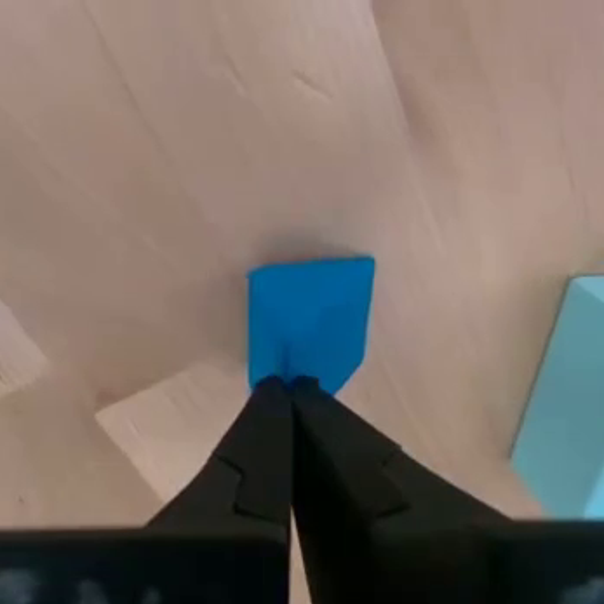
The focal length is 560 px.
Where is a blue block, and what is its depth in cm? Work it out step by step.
Pixel: (312, 317)
Edge pixels: (248, 325), (368, 325)
Span in pixels = 368 - 248 = 120 px
True span ≈ 2.7 cm
Distance = focal length * true span / span in pixels = 560 * 2.7 / 120 = 12.6 cm
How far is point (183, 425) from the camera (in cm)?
14.5
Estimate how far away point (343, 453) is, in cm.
7.4
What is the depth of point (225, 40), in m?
0.104
